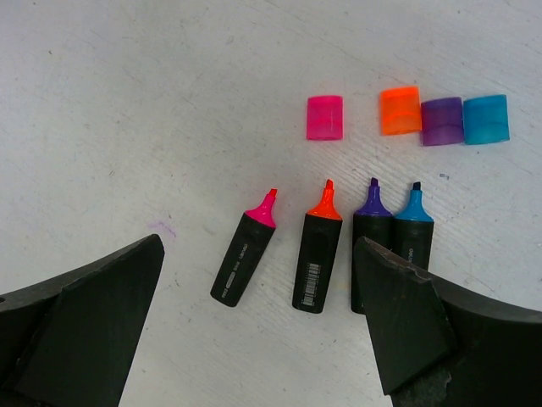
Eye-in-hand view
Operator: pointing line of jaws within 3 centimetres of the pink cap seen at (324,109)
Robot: No
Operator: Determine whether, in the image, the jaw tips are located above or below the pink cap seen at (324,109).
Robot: Below
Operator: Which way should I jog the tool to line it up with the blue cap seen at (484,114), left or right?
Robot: Right
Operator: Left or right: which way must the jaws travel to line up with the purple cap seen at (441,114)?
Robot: Right
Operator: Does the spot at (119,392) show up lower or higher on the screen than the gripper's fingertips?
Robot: Lower
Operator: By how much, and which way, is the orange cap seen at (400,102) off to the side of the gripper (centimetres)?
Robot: Right by 9.5 centimetres
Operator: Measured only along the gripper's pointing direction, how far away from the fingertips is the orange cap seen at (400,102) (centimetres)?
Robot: About 12.1 centimetres
